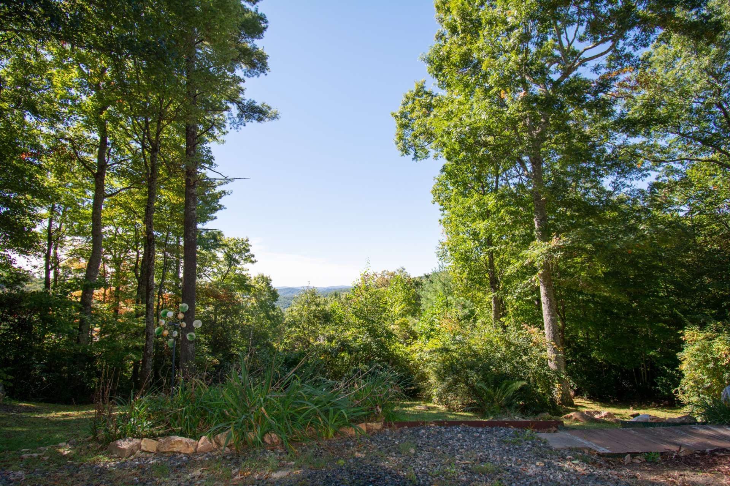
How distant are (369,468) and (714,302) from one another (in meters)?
13.1

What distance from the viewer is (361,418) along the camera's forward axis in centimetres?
437

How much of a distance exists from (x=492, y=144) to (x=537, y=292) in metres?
5.47

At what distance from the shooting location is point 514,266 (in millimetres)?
9609

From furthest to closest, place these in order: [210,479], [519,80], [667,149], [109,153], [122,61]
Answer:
1. [109,153]
2. [667,149]
3. [519,80]
4. [122,61]
5. [210,479]

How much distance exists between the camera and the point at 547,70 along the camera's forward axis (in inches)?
331

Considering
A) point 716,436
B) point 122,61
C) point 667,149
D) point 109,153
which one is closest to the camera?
point 716,436

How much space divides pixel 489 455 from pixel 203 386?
3.53 meters

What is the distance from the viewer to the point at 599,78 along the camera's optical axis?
8.64 metres

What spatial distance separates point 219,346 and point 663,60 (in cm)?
1836

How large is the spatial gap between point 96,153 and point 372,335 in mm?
12031

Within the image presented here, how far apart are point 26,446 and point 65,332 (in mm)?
6631

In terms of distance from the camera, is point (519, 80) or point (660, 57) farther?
point (660, 57)

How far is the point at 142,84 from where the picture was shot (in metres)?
7.57

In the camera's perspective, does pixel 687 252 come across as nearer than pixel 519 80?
No

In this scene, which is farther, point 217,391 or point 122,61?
point 122,61

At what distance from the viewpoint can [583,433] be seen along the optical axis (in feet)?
14.3

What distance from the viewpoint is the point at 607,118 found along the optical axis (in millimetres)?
8836

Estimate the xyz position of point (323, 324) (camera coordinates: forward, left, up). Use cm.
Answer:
(1309, 160, -313)

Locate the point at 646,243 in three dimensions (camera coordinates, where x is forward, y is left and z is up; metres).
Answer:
(7.91, -6.54, -0.01)

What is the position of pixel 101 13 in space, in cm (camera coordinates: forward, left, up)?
(635, 492, 428)

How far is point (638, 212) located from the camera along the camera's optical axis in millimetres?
8211

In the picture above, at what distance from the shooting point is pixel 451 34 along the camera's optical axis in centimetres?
1041
